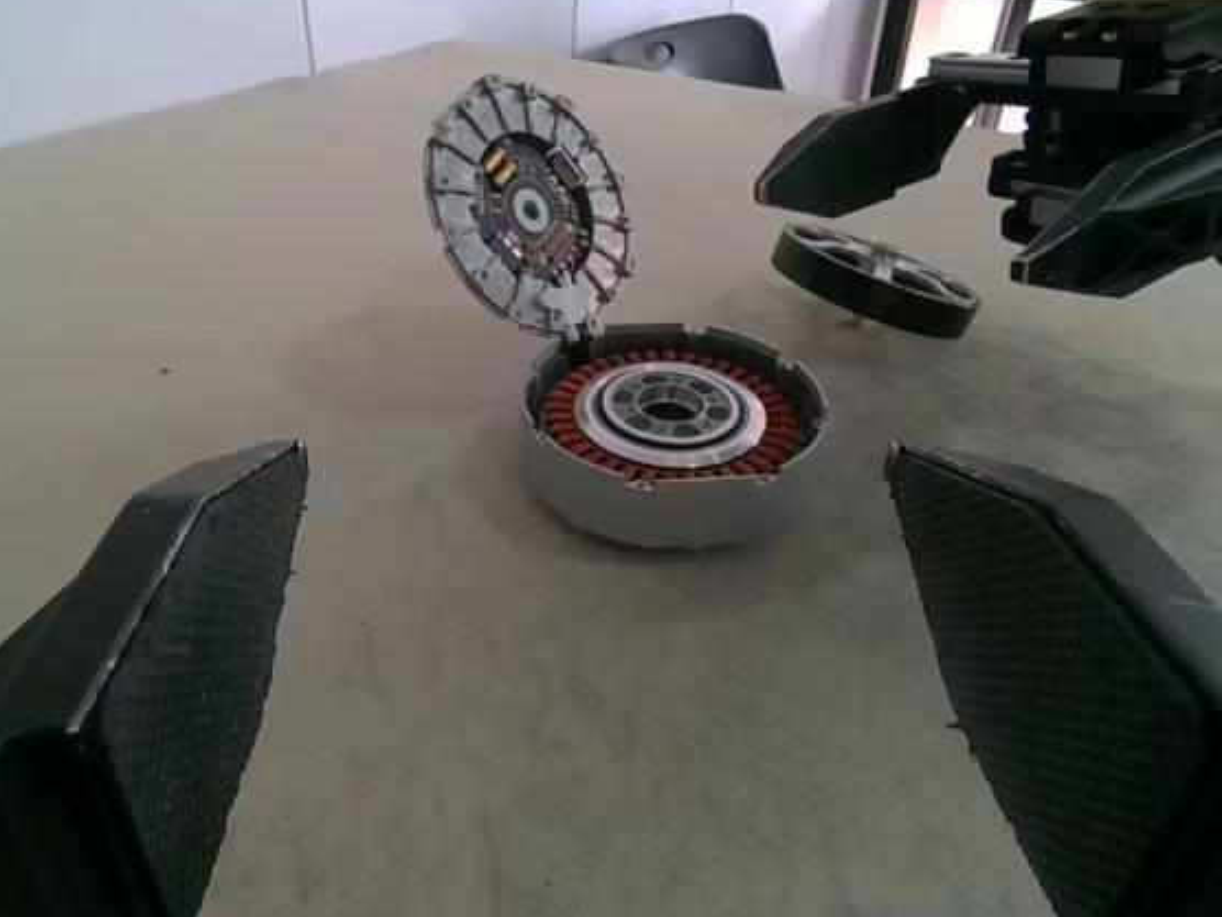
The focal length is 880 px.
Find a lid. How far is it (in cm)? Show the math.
Location: (526, 205)
Edge pixels: (459, 100), (597, 317)
Span in the image = √((597 − 459)² + (317 − 100)²) = 257 px
True span ≈ 8.0 cm
Depth = focal length × true span ÷ span in the image = 880 × 8.0 ÷ 257 = 27.4 cm
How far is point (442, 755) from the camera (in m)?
0.186
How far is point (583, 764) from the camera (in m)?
0.183
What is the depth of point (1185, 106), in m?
0.197
